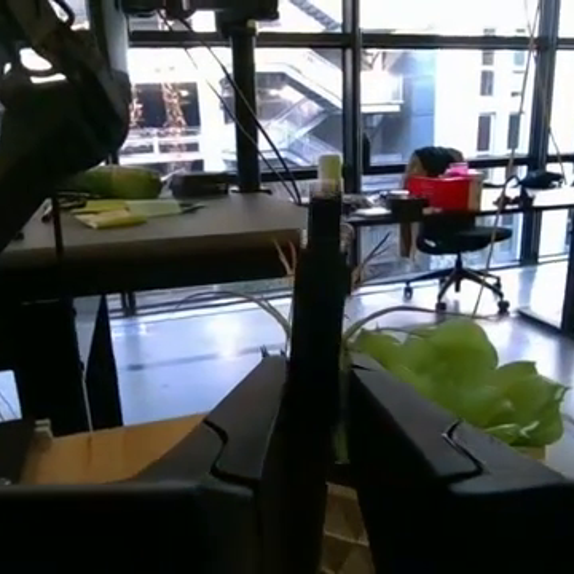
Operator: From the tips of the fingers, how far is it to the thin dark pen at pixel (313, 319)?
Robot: about 15mm
